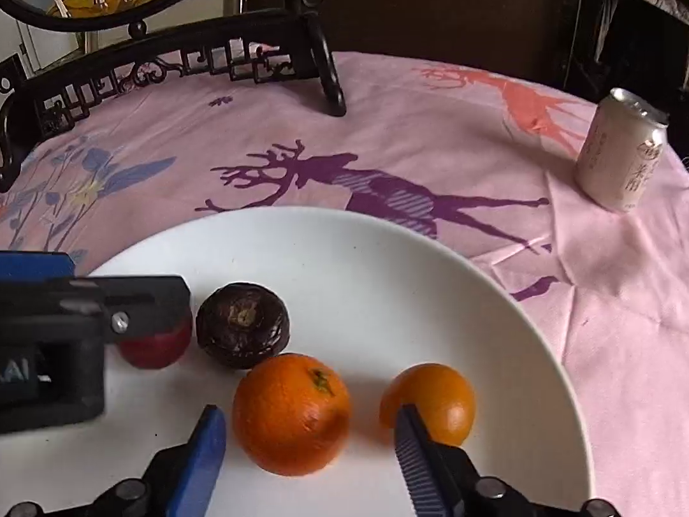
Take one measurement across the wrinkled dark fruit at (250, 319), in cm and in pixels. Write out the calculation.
Physical size ≈ 4.2 cm
Edges: (199, 347), (283, 302)
Size in the image = sqrt((283 - 199)^2 + (347 - 302)^2) = 95 px
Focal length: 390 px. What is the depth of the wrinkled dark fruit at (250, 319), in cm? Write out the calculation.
Distance from the camera = focal length * physical size / size in the image = 390 * 4.2 / 95 = 17.2 cm
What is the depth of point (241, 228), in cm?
19.3
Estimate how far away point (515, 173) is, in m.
0.263
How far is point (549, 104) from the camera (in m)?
0.349
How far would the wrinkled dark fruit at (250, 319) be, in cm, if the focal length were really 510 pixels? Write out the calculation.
Distance from the camera = focal length * physical size / size in the image = 510 * 4.2 / 95 = 22.5 cm
